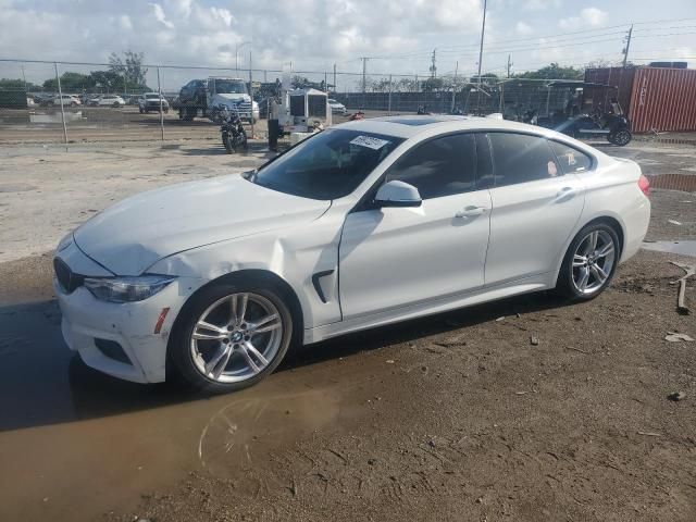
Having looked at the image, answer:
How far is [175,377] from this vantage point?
3.59 metres

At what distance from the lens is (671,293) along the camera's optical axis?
5348 mm

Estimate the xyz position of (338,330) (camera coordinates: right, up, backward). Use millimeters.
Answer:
(-61, -456, -3822)

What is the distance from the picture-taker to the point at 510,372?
154 inches

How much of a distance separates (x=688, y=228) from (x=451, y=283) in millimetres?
5317

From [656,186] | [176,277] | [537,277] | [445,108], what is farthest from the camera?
[445,108]

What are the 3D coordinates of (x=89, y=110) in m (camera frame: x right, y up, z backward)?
(-14.63, 8.53, -32.81)

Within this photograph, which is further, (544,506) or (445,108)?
(445,108)

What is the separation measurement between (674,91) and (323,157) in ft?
95.7

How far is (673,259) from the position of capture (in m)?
6.36

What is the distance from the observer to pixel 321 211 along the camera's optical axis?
371 centimetres

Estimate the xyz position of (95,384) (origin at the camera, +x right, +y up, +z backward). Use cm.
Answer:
(-158, -77, -362)

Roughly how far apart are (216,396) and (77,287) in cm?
103

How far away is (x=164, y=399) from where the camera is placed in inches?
136

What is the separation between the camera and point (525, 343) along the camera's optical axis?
14.3 ft

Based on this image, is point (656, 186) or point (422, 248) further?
point (656, 186)

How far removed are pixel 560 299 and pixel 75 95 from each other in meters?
33.4

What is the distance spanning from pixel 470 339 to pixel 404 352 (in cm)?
58

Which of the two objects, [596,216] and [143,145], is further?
[143,145]

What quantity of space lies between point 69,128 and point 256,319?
25.3 meters

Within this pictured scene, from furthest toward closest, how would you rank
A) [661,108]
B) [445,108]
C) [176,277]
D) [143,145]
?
[445,108] > [661,108] > [143,145] > [176,277]

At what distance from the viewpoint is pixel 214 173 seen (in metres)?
12.5

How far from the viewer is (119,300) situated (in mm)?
3189
